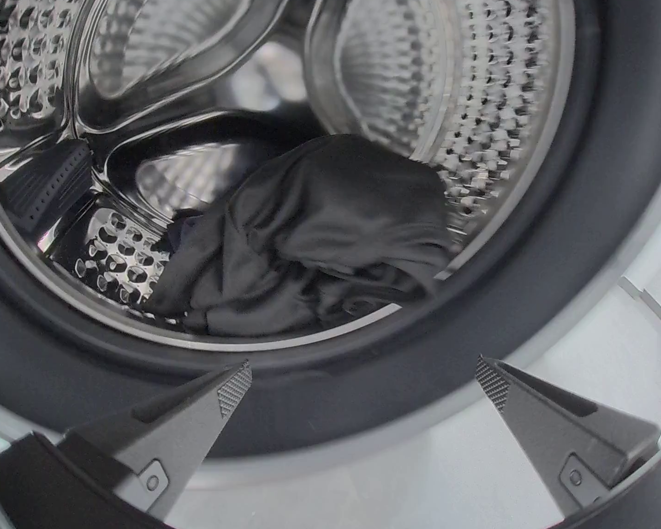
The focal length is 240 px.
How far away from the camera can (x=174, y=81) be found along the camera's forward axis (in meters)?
0.185

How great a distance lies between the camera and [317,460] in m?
0.119

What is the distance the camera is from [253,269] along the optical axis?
0.558ft

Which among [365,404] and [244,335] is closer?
[365,404]

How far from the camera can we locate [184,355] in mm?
135

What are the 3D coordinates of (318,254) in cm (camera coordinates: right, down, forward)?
(-0.7, -0.5, 13.2)

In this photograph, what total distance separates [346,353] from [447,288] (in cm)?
8.1

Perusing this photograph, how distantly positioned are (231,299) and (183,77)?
23.0 cm

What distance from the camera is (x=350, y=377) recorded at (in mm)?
148

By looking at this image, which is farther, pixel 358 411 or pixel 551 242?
pixel 358 411

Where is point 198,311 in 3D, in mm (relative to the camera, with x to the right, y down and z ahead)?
(-97, 35, 164)

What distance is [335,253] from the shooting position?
129 millimetres

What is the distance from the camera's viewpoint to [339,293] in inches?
7.01

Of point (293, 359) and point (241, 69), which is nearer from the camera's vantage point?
point (293, 359)

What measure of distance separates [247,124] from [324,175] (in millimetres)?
164

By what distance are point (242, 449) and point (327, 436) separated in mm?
47

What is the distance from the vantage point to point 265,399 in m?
0.139

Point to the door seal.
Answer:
(634,121)
